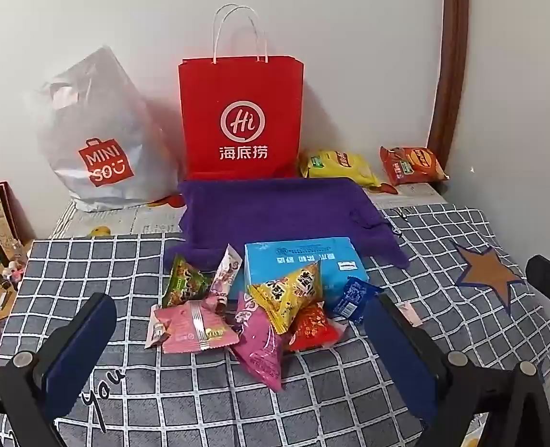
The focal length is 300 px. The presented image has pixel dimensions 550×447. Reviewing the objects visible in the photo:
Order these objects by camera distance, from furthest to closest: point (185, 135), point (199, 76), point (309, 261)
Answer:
1. point (185, 135)
2. point (199, 76)
3. point (309, 261)

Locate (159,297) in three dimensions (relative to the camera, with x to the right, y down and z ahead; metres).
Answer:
(-0.160, 0.106, 0.387)

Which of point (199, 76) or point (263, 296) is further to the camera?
point (199, 76)

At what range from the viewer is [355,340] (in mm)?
351

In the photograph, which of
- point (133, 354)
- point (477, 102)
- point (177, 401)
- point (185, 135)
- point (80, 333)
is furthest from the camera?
point (477, 102)

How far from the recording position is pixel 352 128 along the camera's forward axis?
2.380 feet

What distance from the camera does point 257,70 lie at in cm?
48.0

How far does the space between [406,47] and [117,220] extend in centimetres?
80.5

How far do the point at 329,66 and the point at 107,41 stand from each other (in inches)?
20.14

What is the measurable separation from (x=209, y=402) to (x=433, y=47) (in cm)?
91.7

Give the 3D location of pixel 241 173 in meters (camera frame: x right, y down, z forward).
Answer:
(-0.069, -0.102, 0.601)

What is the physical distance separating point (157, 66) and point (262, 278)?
502mm

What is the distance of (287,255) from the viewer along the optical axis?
0.39 m

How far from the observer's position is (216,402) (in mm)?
271

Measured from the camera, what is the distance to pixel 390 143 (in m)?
0.77

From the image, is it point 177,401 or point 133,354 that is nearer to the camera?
point 177,401

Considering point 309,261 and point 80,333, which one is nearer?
point 80,333

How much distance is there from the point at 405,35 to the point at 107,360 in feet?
2.97

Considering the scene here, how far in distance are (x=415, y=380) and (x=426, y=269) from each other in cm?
44.2

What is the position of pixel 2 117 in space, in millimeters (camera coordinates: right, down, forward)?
(-689, -269, 477)

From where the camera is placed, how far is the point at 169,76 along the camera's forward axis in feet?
1.83

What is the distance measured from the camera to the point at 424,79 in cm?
68.0

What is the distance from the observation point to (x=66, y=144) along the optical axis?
1.428ft
